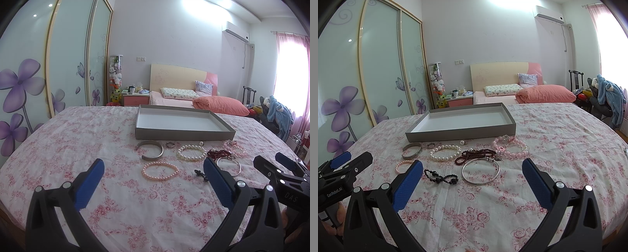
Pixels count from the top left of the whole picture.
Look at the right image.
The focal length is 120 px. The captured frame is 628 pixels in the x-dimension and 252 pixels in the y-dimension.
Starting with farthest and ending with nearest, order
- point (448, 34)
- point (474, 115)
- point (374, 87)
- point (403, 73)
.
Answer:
point (448, 34) > point (403, 73) > point (374, 87) > point (474, 115)

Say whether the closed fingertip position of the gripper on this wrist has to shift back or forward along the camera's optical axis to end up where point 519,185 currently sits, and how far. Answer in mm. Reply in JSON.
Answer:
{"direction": "forward", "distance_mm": 42}

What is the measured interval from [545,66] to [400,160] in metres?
2.881

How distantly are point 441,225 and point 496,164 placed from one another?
0.509 ft

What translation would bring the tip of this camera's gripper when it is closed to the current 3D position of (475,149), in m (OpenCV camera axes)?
(0.007, 0.019, 0.153)

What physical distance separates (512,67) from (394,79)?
2039 millimetres

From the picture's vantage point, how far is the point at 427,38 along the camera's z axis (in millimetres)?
1852

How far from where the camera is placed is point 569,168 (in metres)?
0.170

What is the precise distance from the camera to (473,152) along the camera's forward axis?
10.42 inches

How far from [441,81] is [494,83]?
102.1cm

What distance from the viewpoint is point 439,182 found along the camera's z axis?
0.653ft

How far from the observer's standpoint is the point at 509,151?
25.6 centimetres

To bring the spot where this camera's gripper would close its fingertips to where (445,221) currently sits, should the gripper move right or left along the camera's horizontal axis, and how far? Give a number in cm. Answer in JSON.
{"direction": "left", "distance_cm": 4.1}

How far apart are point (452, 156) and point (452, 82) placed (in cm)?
225.2

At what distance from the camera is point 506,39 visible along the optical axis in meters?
1.862

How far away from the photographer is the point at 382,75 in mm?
967

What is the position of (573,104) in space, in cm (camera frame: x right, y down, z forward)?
(56.6, -11.7, 48.3)

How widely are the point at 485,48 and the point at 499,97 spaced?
3.581 ft

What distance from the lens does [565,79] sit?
2.113 m

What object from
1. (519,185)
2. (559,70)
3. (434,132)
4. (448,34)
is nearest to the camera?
(519,185)

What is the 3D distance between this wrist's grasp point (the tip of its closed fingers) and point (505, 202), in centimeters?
9.5

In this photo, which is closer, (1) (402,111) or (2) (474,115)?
(2) (474,115)

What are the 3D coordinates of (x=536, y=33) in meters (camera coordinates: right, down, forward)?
(1.378, -2.000, 1.719)

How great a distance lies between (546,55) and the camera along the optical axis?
1.924 m

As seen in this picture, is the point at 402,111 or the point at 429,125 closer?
the point at 429,125

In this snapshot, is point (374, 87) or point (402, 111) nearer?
point (374, 87)

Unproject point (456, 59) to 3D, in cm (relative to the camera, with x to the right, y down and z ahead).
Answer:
(-31.2, -129.4, 208.4)
